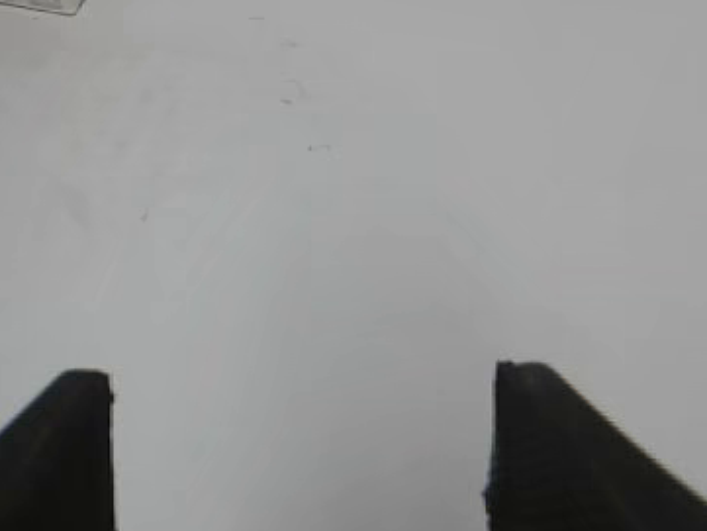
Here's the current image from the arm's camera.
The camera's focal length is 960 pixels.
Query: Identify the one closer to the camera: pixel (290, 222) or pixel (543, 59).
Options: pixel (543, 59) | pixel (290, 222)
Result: pixel (290, 222)
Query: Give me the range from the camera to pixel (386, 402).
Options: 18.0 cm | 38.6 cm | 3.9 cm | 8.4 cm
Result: 38.6 cm
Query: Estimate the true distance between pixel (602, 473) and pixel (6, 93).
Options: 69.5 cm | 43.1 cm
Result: 43.1 cm
